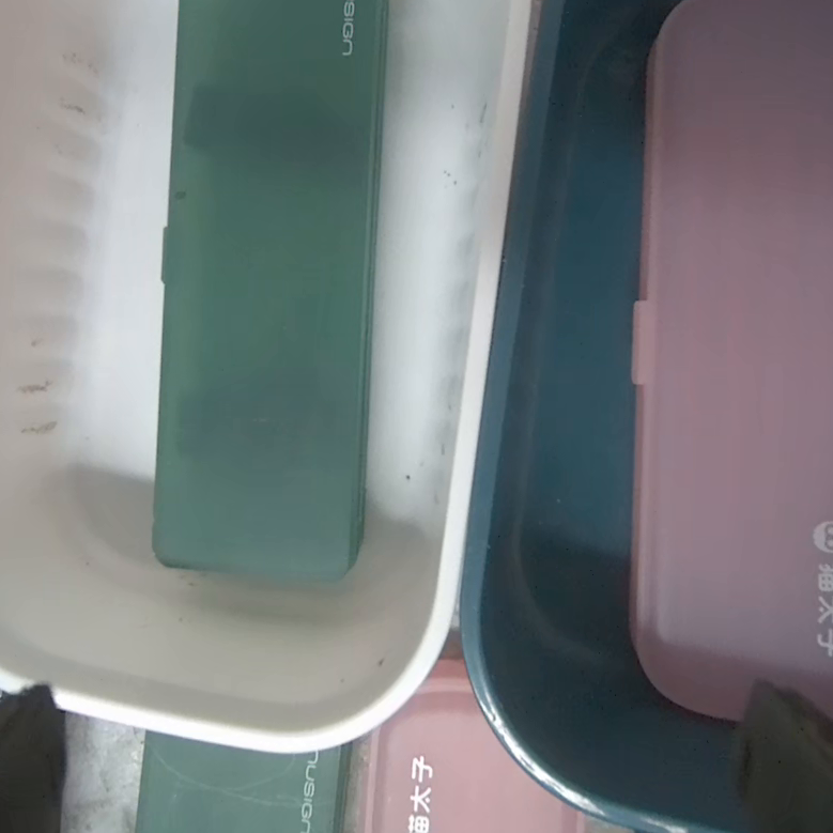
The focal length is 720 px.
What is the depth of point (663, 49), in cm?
22.8
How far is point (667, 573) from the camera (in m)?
0.22
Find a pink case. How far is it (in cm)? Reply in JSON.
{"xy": [765, 317], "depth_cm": 22.1}
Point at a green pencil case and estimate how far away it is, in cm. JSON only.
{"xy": [280, 10], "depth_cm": 23.6}
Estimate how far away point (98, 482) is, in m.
0.27
